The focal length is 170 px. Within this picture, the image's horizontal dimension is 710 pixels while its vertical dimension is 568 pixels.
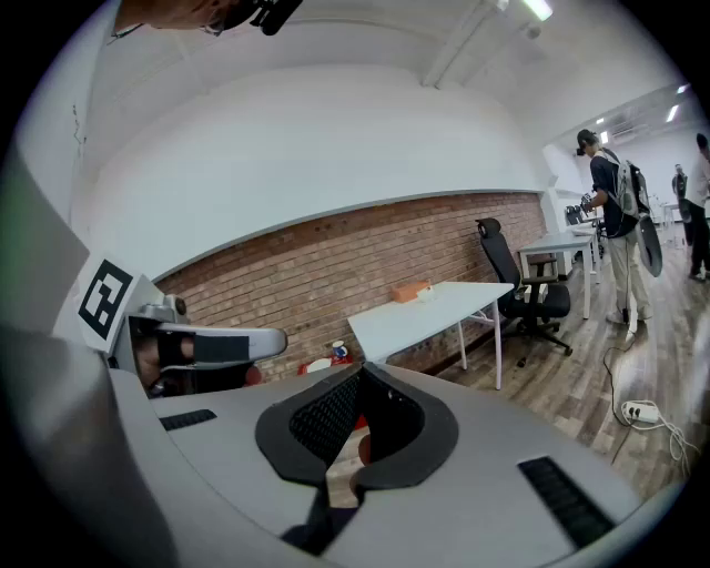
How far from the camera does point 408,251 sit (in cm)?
120.1

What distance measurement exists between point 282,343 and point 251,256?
1.099 m

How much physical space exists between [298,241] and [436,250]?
1024 millimetres

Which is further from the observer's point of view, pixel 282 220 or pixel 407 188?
pixel 407 188

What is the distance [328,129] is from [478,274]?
5.507 ft

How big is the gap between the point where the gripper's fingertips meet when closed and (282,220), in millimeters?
992

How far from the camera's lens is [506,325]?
1459mm

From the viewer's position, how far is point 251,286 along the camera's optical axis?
38.98 inches

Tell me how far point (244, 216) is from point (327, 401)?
110.8cm

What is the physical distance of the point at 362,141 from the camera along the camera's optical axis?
0.963 meters

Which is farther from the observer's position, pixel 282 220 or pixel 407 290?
pixel 407 290

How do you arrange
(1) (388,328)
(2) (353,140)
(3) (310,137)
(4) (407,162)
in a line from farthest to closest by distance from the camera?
1. (4) (407,162)
2. (2) (353,140)
3. (3) (310,137)
4. (1) (388,328)

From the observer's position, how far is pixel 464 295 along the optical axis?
800 millimetres

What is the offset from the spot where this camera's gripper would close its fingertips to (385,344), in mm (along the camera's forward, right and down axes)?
(478, 97, 170)

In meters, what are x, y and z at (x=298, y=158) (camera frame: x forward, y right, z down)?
(0.875, -0.387, -0.784)

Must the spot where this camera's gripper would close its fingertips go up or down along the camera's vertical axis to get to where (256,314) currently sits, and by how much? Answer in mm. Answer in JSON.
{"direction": "down", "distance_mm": 155}

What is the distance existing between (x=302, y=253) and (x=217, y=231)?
1.795 feet

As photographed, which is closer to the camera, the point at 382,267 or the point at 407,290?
the point at 407,290

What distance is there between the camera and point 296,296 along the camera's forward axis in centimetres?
104.9

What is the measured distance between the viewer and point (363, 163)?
972mm

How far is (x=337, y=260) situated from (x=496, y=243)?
1.285 m

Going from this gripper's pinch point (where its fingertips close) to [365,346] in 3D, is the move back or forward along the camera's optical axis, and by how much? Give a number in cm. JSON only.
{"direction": "forward", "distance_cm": 51.1}

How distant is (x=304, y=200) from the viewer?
2.973 ft

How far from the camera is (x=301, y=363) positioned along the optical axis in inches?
41.61

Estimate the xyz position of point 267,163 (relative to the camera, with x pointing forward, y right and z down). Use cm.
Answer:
(83.2, -57.4, -74.0)

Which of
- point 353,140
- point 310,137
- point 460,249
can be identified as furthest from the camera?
point 460,249

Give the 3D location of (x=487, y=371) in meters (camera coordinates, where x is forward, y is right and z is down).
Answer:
(1.057, 1.008, 0.701)
